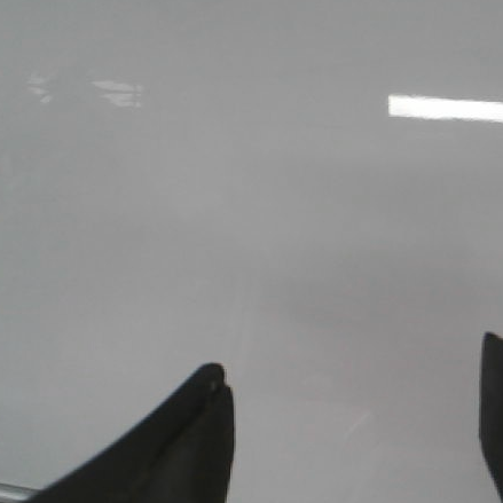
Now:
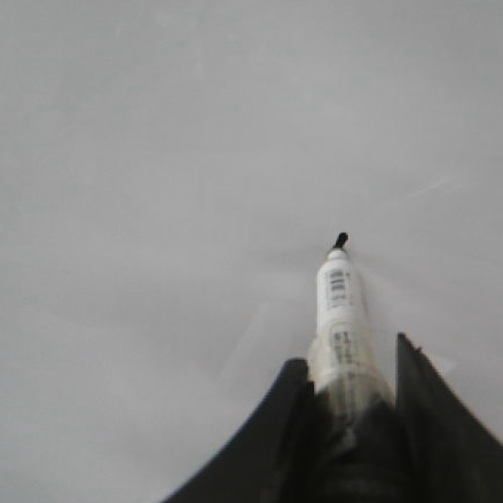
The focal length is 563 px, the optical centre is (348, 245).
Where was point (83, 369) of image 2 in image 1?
[75, 272]
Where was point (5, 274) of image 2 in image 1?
[21, 209]
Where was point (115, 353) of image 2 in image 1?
[101, 251]
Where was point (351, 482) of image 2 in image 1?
on the gripper
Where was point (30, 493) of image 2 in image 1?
[16, 415]
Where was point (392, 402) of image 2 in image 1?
on the gripper
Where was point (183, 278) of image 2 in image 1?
[151, 181]
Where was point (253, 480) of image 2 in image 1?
on the gripper
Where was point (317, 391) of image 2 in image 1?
on the gripper
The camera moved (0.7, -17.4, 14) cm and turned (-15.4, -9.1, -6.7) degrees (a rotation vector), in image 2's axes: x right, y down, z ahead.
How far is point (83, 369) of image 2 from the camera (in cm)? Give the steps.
In image 1: (75, 272)
Lens distortion: small
With the camera's turn undone = (75, 272) rotated by (15.4, 9.1, 6.7) degrees = (180, 95)
Parallax in y = 95 - 369 = -274 px
Pixels from centre = 95 - 245 = -150 px
Depth = (focal length * move down - pixels from centre * move ahead) / parallax = (563 * (-17.4) - (-150) * 14) / (-274) = (-9796.2 - (-2100)) / (-274) = -7696.2 / (-274) = 28.1 cm
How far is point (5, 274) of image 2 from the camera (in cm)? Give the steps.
In image 1: (21, 209)
Lens distortion: small
With the camera's turn undone = (21, 209) rotated by (15.4, 9.1, 6.7) degrees = (131, 26)
Parallax in y = 26 - 274 = -248 px
Pixels from centre = 26 - 245 = -219 px
Depth = (focal length * move down - pixels from centre * move ahead) / parallax = (563 * (-17.4) - (-219) * 14) / (-248) = (-9796.2 - (-3066)) / (-248) = -6730.2 / (-248) = 27.1 cm
